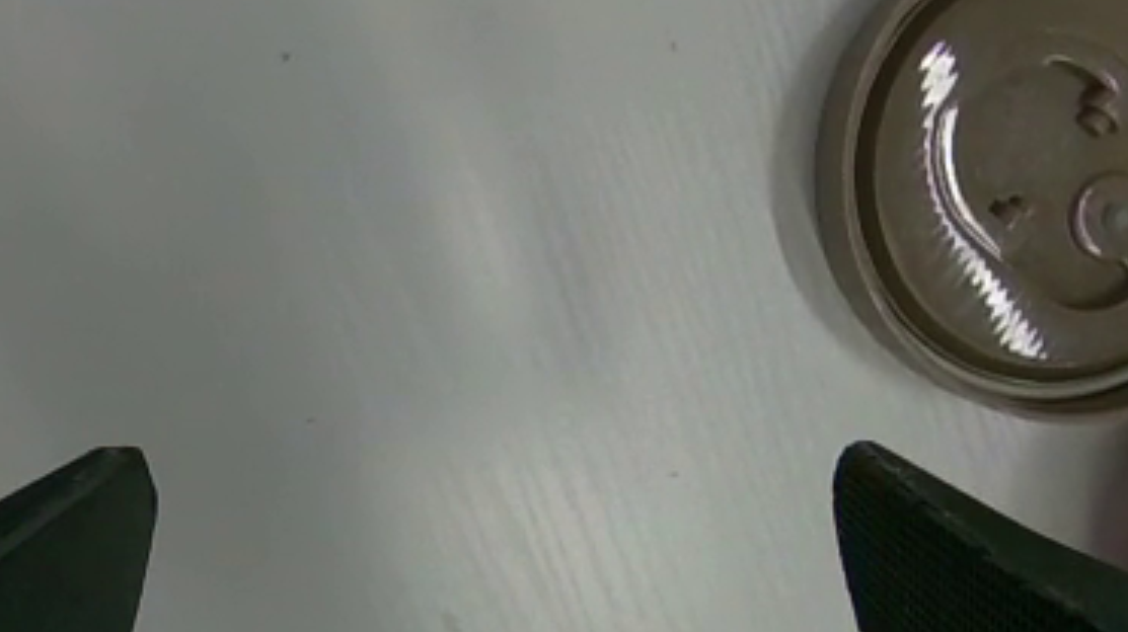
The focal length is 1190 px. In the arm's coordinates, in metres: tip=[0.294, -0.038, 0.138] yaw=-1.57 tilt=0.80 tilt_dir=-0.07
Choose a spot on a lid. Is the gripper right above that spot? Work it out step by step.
Lid: pixel (1077, 156)
Spot straight below the gripper: (447, 369)
Offset right in the picture ≈ 0.145 m
Offset up in the picture ≈ 0.049 m
Picture right, in the arm's axes = (cos(yaw), sin(yaw)) = (cos(-1.57), sin(-1.57)) = (0.001, -1.000)
Picture up, in the arm's axes = (-sin(yaw), cos(yaw)) = (1.000, 0.001)
Move = offset right * picture right + offset up * picture up = 0.145 * (0.001, -1.000) + 0.049 * (1.000, 0.001) = (0.049, -0.145) m
Target = tip + move = (0.294, -0.038) + (0.049, -0.145) = (0.343, -0.183) m
Distance to move = sqrt(0.049^2 + (-0.145)^2) = 0.153 m
Lined up (within 0.02 m)? 0.153 >= 0.02, so no
